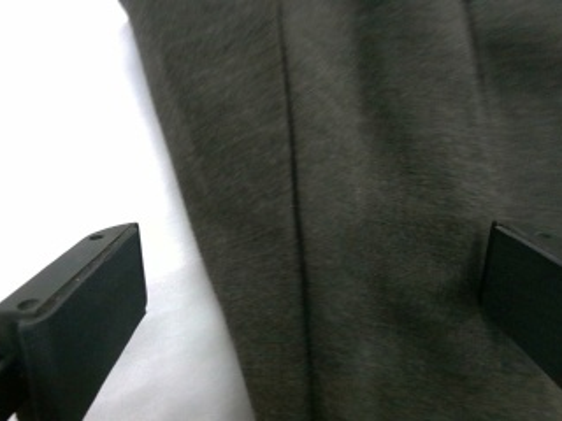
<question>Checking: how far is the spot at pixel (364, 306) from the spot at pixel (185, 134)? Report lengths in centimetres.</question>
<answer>Roughly 7.2 cm in a straight line.</answer>
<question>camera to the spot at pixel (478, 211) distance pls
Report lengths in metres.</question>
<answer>Somewhere near 0.104 m.</answer>
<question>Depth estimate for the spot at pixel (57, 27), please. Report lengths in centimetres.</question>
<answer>Close to 14.2 cm.</answer>
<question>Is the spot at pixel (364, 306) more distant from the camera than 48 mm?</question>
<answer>Yes.</answer>
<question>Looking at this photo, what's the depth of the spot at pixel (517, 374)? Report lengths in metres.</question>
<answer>I'd estimate 0.098 m.</answer>
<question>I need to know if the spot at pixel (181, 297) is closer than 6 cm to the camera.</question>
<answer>No.</answer>
